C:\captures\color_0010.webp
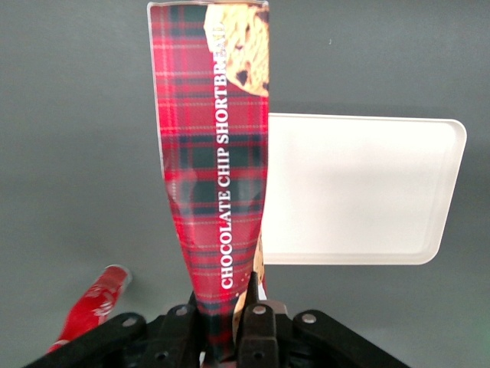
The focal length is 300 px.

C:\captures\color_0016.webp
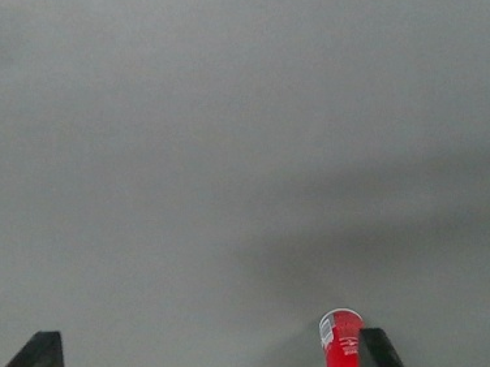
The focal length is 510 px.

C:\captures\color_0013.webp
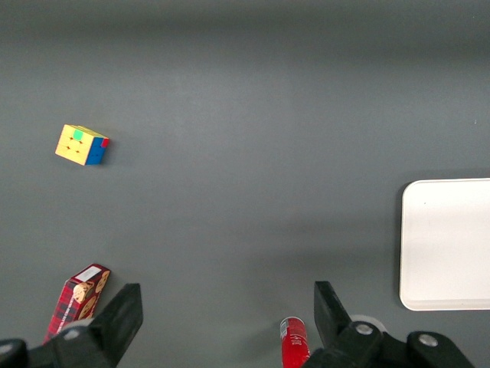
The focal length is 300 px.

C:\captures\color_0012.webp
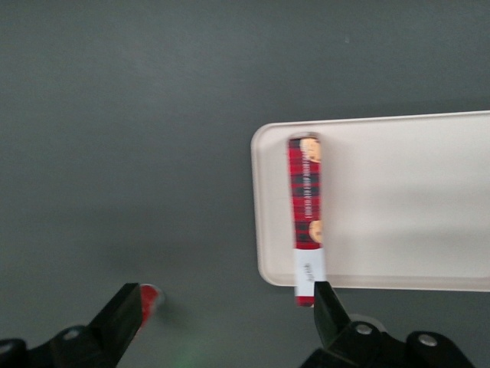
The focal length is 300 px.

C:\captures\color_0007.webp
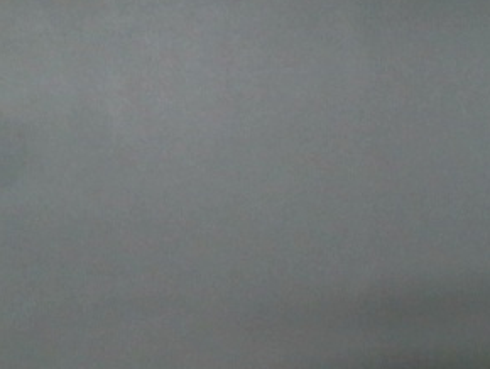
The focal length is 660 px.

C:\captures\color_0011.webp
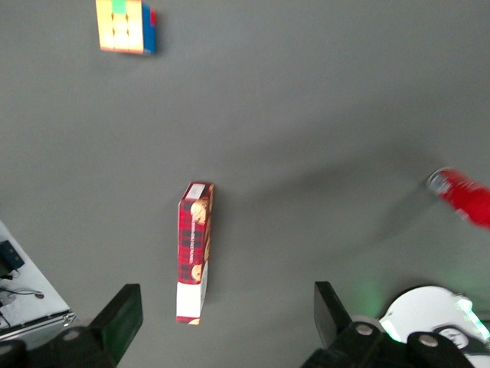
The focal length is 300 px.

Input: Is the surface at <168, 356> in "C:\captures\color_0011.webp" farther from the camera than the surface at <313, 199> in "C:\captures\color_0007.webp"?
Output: yes
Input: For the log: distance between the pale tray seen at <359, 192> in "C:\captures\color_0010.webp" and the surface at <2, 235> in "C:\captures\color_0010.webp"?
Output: 25.0 inches
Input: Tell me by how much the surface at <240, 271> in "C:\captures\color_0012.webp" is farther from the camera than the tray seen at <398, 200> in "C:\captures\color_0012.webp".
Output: 2.8 inches
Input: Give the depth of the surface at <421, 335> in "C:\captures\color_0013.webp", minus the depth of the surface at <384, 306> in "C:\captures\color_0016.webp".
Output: -19.5 inches
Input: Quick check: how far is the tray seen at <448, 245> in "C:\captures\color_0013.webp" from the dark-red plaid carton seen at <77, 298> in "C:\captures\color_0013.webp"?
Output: 28.2 inches
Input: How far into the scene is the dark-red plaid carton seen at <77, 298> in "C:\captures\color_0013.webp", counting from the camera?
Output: 21.0 inches
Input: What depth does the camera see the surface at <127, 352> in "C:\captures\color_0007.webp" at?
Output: 23.7 inches
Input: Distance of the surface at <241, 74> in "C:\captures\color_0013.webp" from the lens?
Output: 22.2 inches
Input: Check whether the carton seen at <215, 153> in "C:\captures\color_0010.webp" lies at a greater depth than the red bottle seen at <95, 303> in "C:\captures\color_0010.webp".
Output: no
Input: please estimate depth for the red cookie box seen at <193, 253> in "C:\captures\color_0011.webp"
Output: 18.2 inches
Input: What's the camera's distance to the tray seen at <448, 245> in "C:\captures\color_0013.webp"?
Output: 23.3 inches
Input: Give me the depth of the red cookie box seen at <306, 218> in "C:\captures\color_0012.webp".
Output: 15.3 inches
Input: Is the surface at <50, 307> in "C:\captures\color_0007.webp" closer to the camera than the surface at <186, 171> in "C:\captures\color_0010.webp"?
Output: no
